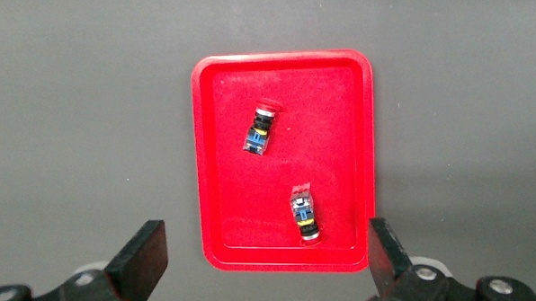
Q1. how far sideways is the red tray seen at column 320, row 91 from the tool tip
Tell me briefly.
A1. Just about 5.5 centimeters right.

Q2. Tell me the along-axis distance from the gripper's tips to the red tray seen at column 320, row 91. Tell me briefly.
A2. The red tray seen at column 320, row 91: 36.9 centimeters.

